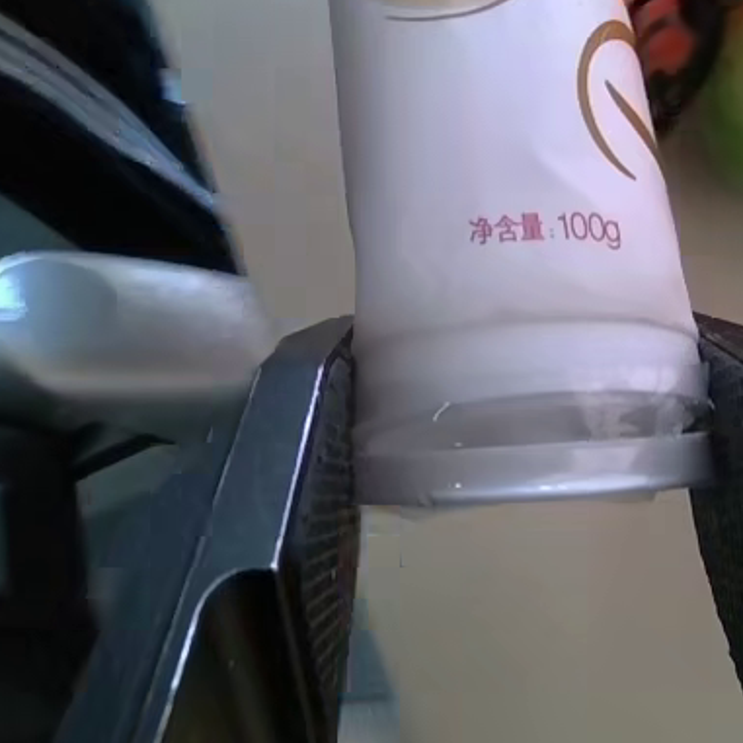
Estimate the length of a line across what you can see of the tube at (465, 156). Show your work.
Physical span ≈ 3.9 cm
Opposite edges: (343, 165), (654, 144)
Apparent span = √((654 − 343)² + (165 − 144)²) = 312 px
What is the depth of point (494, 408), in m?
0.07
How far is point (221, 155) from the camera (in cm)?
24.0
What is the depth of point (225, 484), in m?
0.06
